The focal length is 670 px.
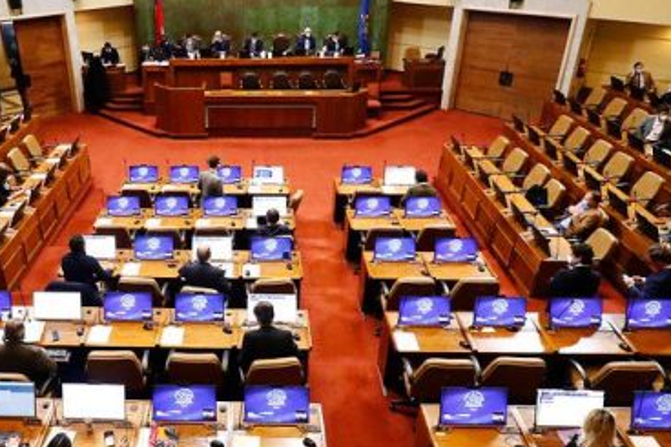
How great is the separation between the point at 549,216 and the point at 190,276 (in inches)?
220

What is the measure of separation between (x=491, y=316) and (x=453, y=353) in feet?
2.02

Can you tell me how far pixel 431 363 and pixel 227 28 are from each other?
563 inches

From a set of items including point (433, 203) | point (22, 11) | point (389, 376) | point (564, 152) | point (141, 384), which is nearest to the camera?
point (141, 384)

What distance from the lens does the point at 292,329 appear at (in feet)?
21.3

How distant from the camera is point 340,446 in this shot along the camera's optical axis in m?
6.37

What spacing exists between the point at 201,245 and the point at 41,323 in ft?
6.34

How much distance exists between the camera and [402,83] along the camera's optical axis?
59.3ft

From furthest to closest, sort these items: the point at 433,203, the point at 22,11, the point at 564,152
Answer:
the point at 22,11 > the point at 564,152 > the point at 433,203

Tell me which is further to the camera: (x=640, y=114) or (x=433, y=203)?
(x=640, y=114)

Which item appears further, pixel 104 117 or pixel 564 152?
pixel 104 117

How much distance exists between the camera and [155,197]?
9468mm

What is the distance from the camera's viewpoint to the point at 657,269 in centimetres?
778

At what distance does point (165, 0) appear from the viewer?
17.6 metres

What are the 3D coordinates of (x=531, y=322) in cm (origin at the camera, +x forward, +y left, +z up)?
(702, -189, -98)

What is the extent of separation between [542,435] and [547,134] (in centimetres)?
899

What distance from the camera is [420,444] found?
18.7ft

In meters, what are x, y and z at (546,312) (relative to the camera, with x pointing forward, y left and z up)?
(7.09, -2.04, -0.89)

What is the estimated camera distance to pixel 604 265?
389 inches

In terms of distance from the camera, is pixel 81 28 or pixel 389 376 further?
pixel 81 28

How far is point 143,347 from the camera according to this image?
6107 millimetres

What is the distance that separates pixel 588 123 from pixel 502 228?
415 centimetres

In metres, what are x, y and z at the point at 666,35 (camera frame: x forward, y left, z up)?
(15.44, -6.79, 3.93)
